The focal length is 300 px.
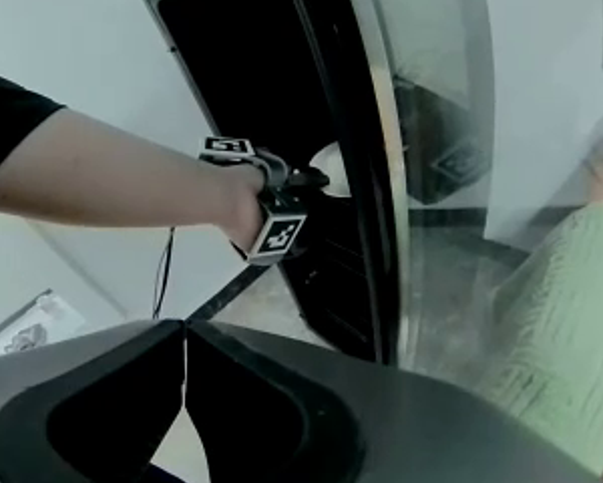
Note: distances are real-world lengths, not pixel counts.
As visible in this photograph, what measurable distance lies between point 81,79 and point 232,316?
3.359 ft

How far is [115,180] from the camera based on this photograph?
0.202 meters

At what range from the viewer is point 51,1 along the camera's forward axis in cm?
38.9

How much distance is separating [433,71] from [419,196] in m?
0.108

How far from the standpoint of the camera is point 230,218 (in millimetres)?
289

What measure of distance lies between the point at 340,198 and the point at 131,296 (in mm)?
837

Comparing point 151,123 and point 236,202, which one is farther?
point 151,123

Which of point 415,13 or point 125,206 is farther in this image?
point 125,206

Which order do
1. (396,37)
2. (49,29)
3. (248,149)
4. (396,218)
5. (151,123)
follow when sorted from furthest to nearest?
(151,123) → (49,29) → (248,149) → (396,218) → (396,37)

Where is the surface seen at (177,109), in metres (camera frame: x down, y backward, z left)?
(-0.370, -0.752, 0.332)

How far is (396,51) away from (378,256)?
20.8cm

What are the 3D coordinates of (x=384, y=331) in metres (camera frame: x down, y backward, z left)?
(0.121, -0.440, -0.115)

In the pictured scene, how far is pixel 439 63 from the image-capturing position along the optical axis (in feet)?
0.476

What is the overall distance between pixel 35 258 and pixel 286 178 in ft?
2.601

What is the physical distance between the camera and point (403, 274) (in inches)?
13.33

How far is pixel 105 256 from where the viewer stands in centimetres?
80.6

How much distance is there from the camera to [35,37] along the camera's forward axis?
1.326 feet

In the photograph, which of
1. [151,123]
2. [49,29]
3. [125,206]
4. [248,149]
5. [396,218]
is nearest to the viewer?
[125,206]

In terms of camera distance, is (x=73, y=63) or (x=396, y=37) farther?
(x=73, y=63)

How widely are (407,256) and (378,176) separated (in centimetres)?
9.8

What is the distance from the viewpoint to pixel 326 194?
453 mm

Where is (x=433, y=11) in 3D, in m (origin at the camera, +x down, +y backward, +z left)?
(-0.099, -0.122, -0.069)

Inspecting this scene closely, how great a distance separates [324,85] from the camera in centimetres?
20.5
